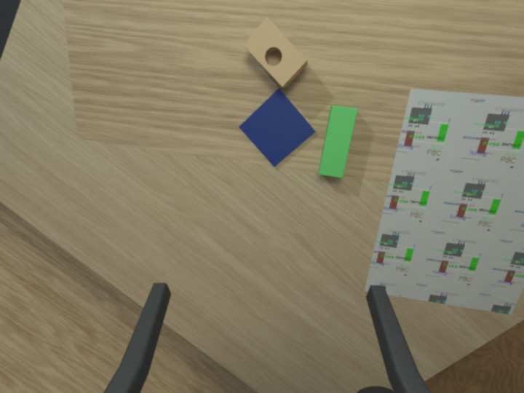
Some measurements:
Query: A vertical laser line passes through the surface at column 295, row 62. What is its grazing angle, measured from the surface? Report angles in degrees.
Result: 90
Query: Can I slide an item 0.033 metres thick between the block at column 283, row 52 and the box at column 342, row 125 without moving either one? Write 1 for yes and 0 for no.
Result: 1
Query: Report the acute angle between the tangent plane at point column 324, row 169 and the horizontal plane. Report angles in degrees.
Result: 1
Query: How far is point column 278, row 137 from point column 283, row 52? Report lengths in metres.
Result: 0.106
